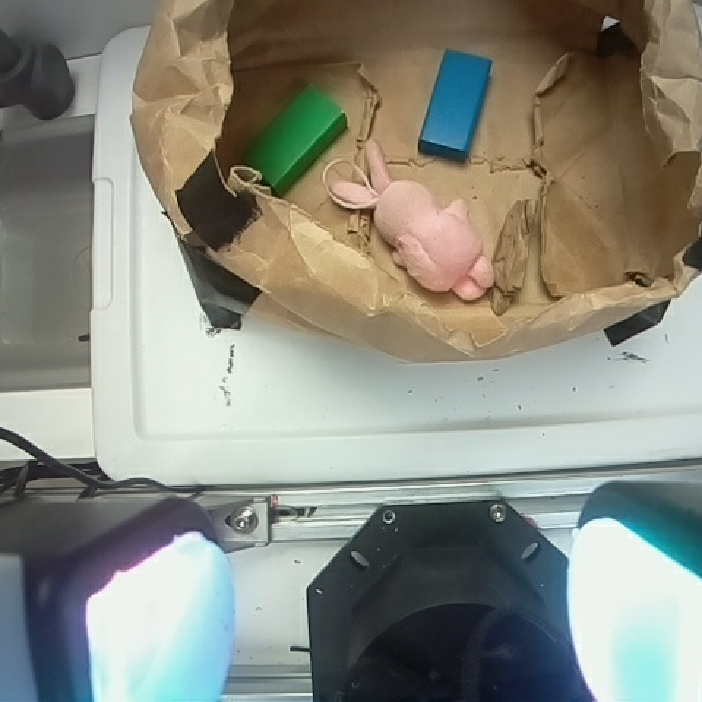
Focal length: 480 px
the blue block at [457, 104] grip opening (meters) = 0.030
